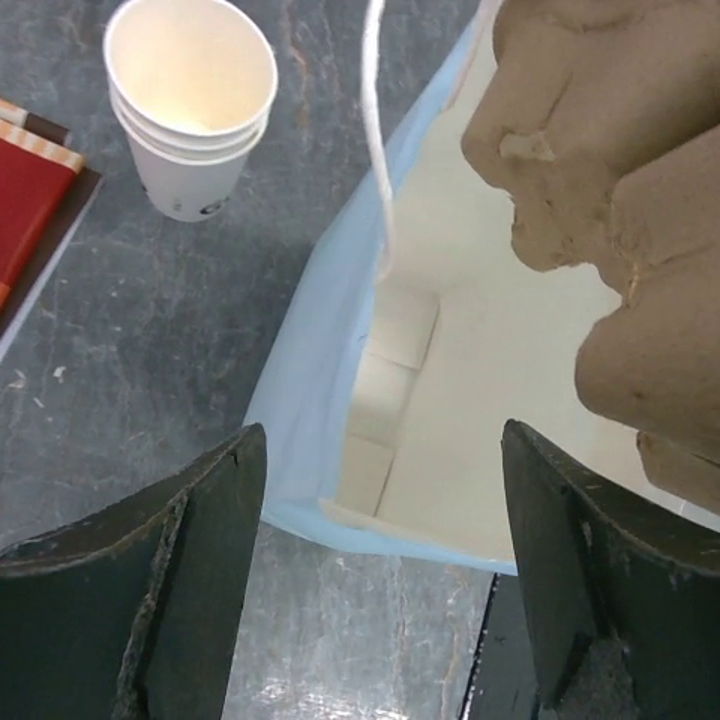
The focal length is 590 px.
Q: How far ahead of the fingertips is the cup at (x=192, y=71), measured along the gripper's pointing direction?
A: 27.9 cm.
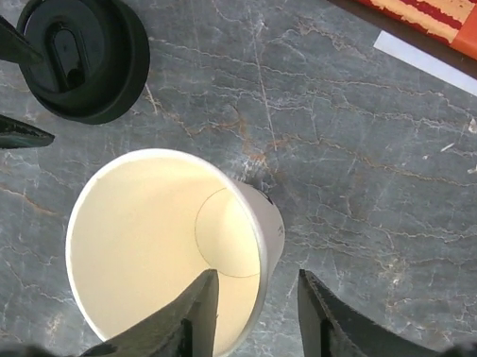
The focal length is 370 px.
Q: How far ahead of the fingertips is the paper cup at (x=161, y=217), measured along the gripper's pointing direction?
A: 5.3 cm.
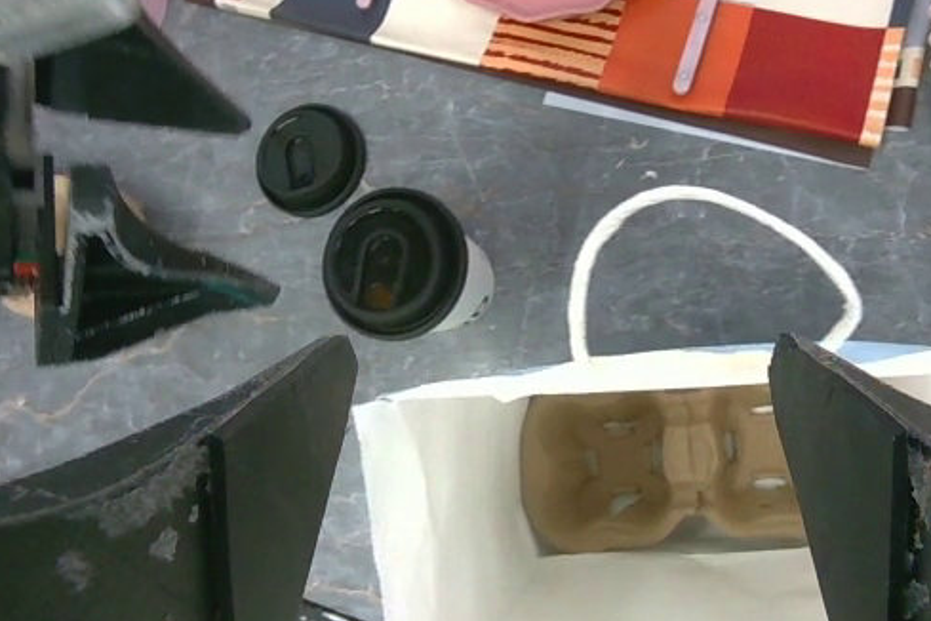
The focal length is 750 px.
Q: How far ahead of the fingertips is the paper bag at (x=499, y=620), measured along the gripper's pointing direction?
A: 1.7 cm.
